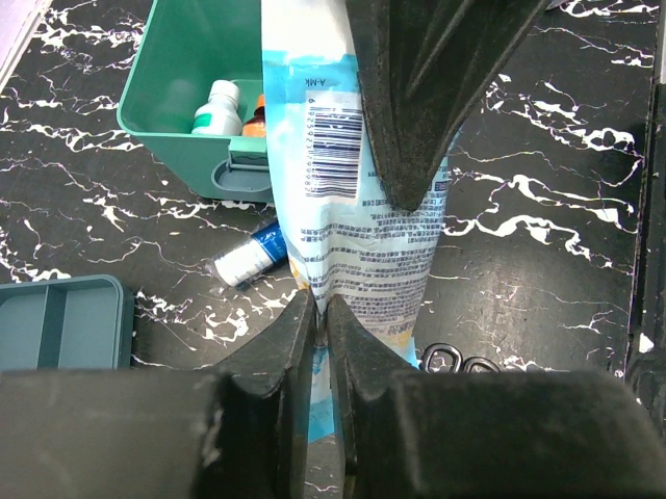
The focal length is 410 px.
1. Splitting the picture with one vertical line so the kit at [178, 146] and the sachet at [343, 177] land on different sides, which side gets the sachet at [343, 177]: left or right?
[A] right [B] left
A
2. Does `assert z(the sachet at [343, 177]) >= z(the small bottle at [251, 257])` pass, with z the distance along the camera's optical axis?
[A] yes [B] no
B
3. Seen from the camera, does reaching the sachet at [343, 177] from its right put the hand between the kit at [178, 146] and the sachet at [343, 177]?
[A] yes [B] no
B
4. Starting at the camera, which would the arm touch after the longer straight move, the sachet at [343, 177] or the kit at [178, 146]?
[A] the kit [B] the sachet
A
